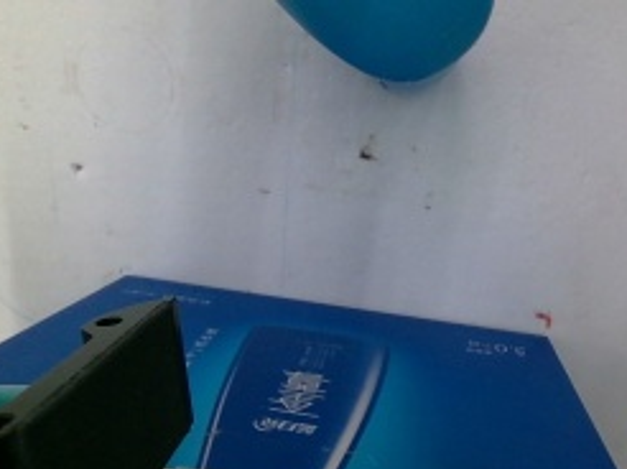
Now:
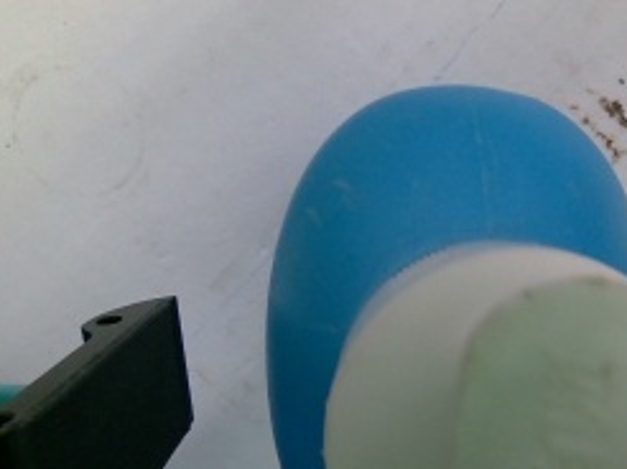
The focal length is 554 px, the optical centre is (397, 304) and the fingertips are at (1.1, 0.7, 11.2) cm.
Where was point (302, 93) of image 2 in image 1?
out of view
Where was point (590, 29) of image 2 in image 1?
out of view
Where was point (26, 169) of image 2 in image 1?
[116, 131]
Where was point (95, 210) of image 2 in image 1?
[172, 124]
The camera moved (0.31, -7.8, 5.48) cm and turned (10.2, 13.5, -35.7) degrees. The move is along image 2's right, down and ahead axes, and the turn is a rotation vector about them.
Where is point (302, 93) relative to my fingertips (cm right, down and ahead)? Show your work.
Match in image 1: out of view, so can't triangulate
Depth ≈ 21.5 cm
Right of the camera = (x - centre x) * depth / focal length = (302 - 397) * 21.5 / 554 = -3.7 cm
Down from the camera = (y - centre y) * depth / focal length = (93 - 304) * 21.5 / 554 = -8.2 cm
From the fingertips = (right, down, depth) - fingertips = (-3.7, -8.2, 21.5) - (1.1, 0.7, 11.2) = (-4.8, -8.9, 10.3) cm
Is that point where the fingertips would close? no
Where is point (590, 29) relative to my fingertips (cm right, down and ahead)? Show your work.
Match in image 1: out of view, so can't triangulate
Depth ≈ 21.8 cm
Right of the camera = (x - centre x) * depth / focal length = (590 - 397) * 21.8 / 554 = 7.6 cm
Down from the camera = (y - centre y) * depth / focal length = (29 - 304) * 21.8 / 554 = -10.8 cm
From the fingertips = (right, down, depth) - fingertips = (7.6, -10.8, 21.8) - (1.1, 0.7, 11.2) = (6.5, -11.5, 10.6) cm
Is that point where the fingertips would close? no
